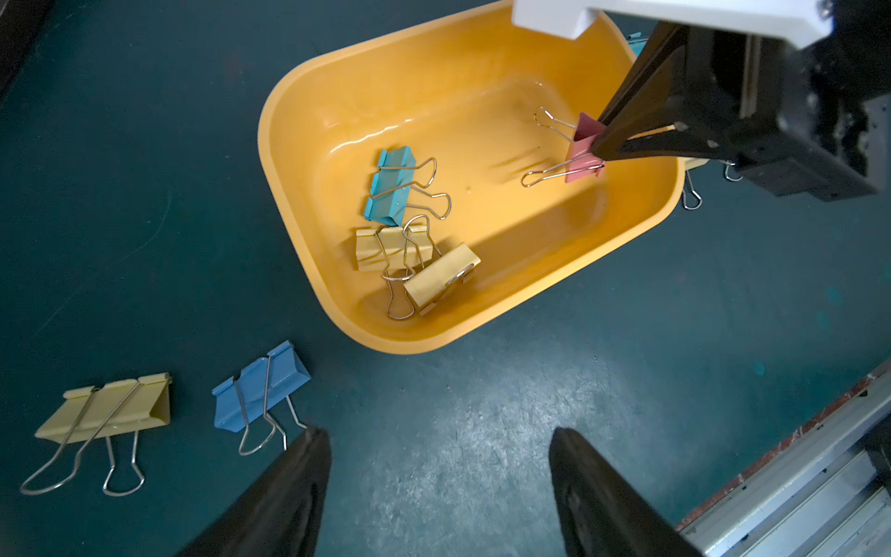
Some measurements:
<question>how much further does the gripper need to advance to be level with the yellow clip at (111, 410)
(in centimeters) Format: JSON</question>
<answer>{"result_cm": 6.0}</answer>
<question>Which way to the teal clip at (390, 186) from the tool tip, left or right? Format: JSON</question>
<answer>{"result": "left"}</answer>
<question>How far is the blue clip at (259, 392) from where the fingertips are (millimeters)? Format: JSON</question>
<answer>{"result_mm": 144}</answer>
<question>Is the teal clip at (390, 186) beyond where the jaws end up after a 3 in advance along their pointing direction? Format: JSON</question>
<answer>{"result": true}</answer>
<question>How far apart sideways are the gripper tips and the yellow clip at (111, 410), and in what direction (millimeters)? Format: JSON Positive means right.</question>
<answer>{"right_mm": -184}</answer>
